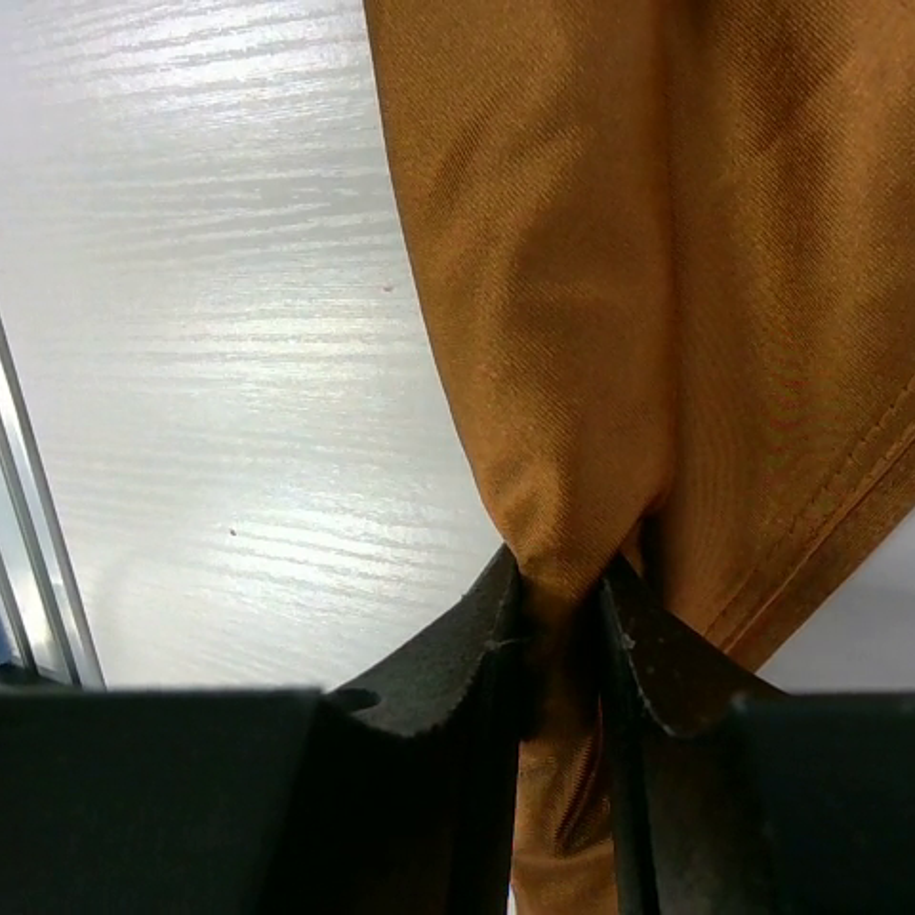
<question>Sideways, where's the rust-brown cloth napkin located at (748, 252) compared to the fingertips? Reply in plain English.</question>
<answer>3.1 centimeters right to line up with the rust-brown cloth napkin.</answer>
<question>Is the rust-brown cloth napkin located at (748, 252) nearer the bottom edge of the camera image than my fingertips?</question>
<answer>No.</answer>
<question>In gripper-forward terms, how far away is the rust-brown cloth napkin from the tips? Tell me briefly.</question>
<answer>2.4 centimeters or so.</answer>
